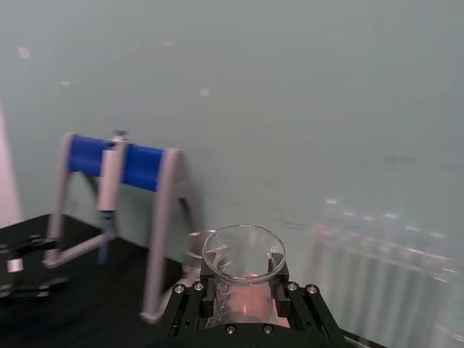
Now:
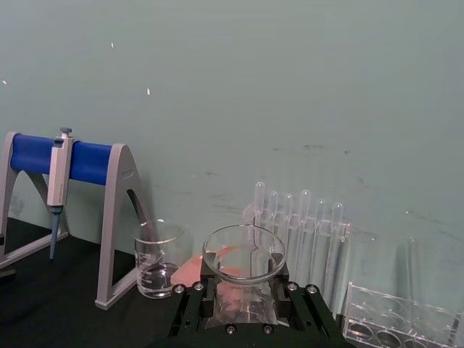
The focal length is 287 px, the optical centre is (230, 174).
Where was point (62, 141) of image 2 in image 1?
[115, 144]
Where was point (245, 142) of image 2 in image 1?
[314, 150]
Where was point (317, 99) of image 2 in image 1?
[413, 101]
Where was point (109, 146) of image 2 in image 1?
[162, 151]
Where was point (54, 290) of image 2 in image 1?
[101, 297]
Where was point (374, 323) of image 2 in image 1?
out of view
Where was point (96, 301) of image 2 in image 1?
[141, 313]
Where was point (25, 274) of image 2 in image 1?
[75, 276]
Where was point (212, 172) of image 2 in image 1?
[273, 183]
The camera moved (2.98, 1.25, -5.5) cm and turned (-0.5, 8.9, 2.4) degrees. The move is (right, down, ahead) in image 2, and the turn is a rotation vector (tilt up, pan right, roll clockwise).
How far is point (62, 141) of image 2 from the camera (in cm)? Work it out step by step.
In image 1: (115, 144)
Lens distortion: small
With the camera's turn undone = (115, 144) rotated by (0.5, -8.9, -2.4) degrees = (58, 145)
Shift in x = 58 - 62 = -4 px, too small to triangulate
Depth ≈ 48.4 cm
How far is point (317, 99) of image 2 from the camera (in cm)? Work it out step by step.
In image 1: (413, 101)
Lens distortion: small
With the camera's turn undone = (413, 101) rotated by (0.5, -8.9, -2.4) degrees = (353, 98)
Shift in x = 353 - 317 = 36 px
Pixels from centre = 353 - 230 = 123 px
Depth = (focal length × move right - pixels from centre × move ahead) / shift = (287 × 2.98 - 123 × (-5.5)) / 36 = (855.26 - (-676.5)) / 36 = 1531.76 / 36 = 42.5 cm
